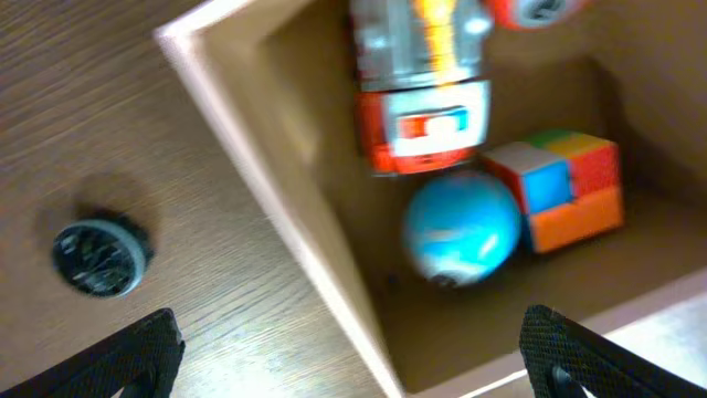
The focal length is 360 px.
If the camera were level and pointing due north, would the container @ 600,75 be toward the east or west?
East.
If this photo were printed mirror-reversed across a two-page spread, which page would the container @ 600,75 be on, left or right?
Left.
